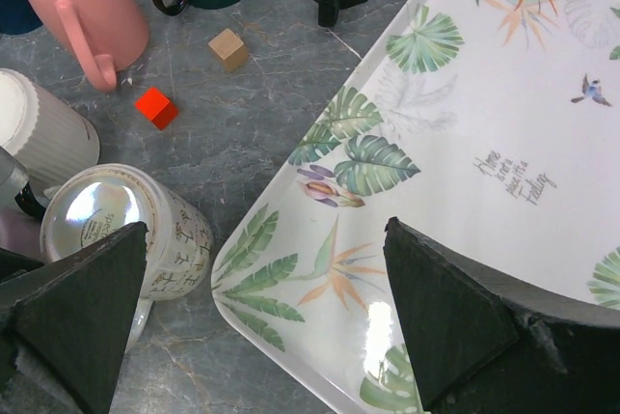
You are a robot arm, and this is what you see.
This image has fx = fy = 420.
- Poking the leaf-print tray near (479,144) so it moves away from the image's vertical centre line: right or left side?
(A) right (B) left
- (B)
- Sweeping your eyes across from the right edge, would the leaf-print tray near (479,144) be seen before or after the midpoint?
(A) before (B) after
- (A)
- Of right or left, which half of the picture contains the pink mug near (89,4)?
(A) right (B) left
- (B)
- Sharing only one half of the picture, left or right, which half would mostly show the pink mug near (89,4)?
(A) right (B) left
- (B)
